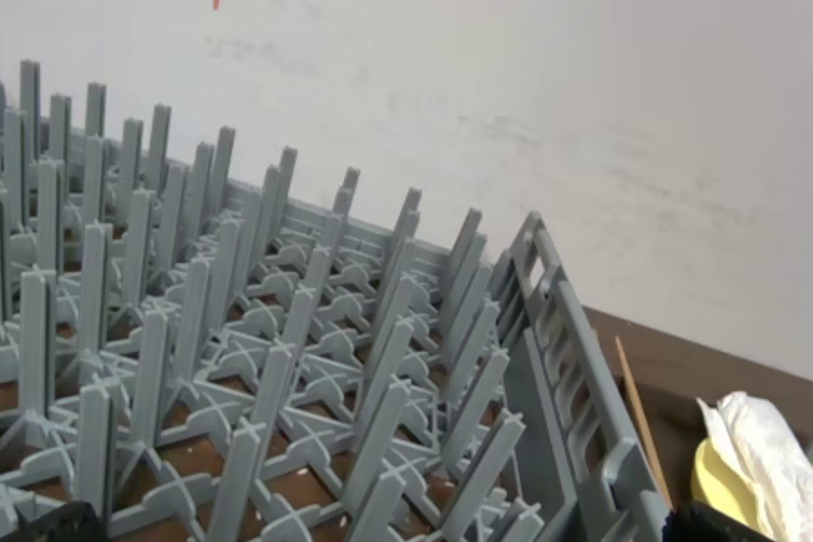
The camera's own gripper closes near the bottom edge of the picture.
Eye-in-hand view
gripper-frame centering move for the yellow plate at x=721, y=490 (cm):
right 23.8 / down 20.7
